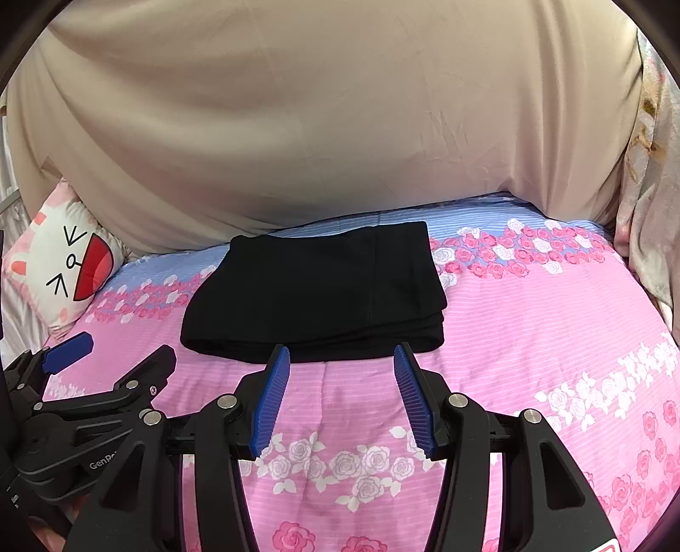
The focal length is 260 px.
Operator: From the camera, how far is the point at (325, 362)?
Options: 279 mm | 198 mm
Robot: 279 mm
Operator: Is it more than 200 mm from the camera to the point at (375, 246)?
Options: No | Yes
Robot: Yes
Operator: ok so the point at (275, 401) and the point at (317, 453), which one is further away from the camera in this shot
Options: the point at (317, 453) | the point at (275, 401)
Robot: the point at (317, 453)
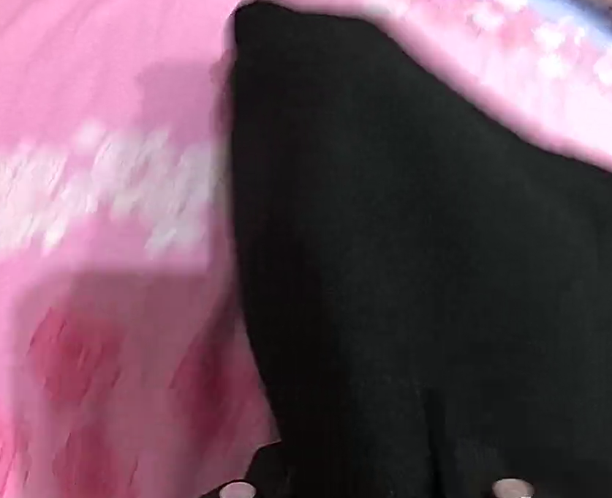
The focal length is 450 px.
Operator: From the camera, how far is the point at (227, 396)?
Options: 269 mm | 167 mm
Robot: 167 mm
Operator: Is it more than 100 mm from the camera to the point at (196, 179)?
Options: No | Yes
Robot: Yes
Operator: ok so the point at (104, 151) and the point at (103, 310), which one is further away from the camera in this shot
Options: the point at (103, 310) | the point at (104, 151)
Robot: the point at (104, 151)
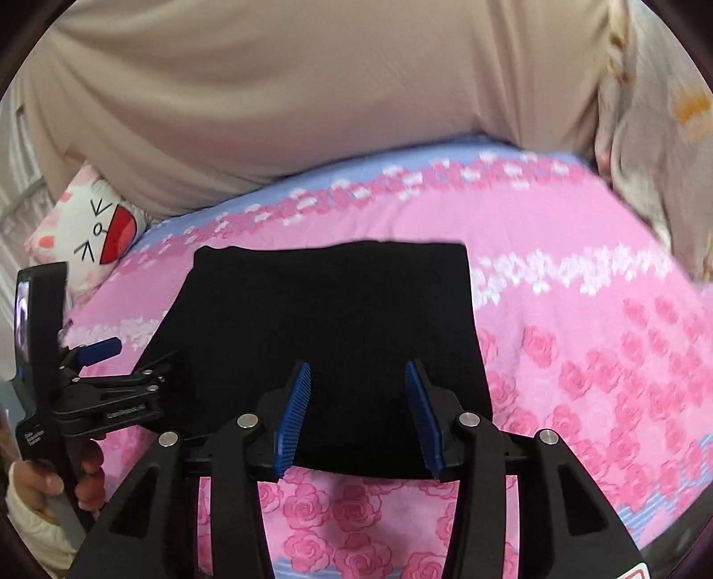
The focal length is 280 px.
Operator: From the camera, how far is the point at (511, 132)?
Options: 701 mm | 422 mm
Robot: 422 mm
Operator: Is it more than 670 mm from the camera to the point at (349, 198)?
Options: Yes | No
Robot: No
Operator: ok so the point at (552, 442) and the point at (287, 411), which one is further away from the camera in this shot
Options: the point at (552, 442) | the point at (287, 411)
Robot: the point at (287, 411)
